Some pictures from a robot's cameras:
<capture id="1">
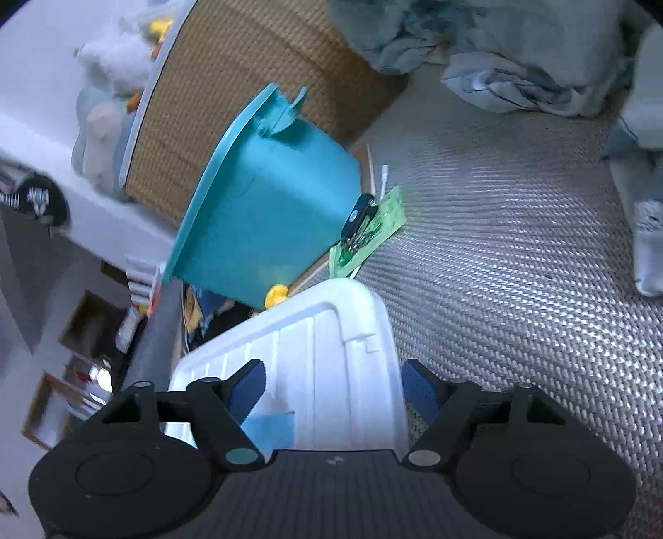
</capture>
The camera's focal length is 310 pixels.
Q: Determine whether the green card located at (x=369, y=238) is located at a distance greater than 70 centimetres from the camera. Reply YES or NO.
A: NO.
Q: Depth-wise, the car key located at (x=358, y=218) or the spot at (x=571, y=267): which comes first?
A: The spot at (x=571, y=267).
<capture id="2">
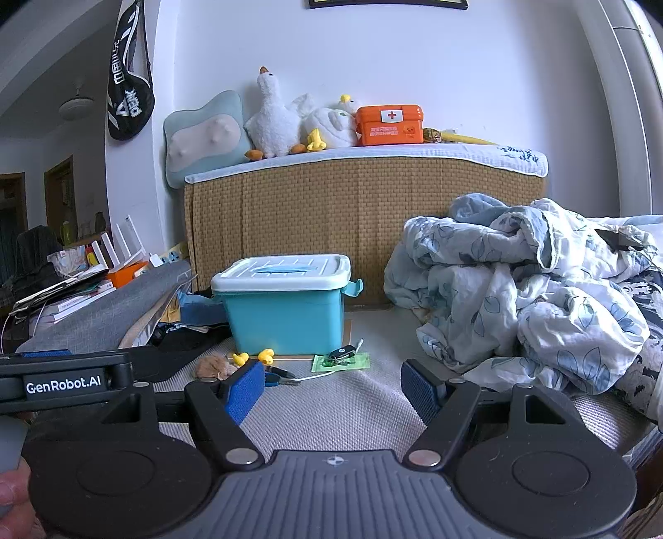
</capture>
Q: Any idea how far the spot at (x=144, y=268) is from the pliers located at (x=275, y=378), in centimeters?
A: 64.2 centimetres.
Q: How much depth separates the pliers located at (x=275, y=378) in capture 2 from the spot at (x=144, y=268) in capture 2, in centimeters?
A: 33.0 centimetres.
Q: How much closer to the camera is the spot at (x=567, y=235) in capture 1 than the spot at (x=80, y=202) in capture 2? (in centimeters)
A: 214.9 centimetres.
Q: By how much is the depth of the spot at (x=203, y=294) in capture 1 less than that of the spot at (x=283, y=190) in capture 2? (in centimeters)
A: 26.0 centimetres.
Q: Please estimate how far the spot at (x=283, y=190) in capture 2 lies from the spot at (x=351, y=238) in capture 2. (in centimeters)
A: 23.7 centimetres.
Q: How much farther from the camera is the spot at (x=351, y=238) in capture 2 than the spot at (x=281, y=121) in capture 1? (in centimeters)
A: 59.9 centimetres.
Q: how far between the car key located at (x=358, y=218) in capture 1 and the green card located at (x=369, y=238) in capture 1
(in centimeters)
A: 2.5 centimetres.
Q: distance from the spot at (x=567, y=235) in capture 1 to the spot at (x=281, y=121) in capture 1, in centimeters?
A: 25.4 centimetres.
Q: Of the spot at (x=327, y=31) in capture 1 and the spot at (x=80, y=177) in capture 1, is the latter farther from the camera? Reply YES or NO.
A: YES.
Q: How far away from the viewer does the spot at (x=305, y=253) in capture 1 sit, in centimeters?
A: 33.7 centimetres.
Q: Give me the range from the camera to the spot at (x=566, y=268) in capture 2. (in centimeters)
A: 39.0 centimetres.
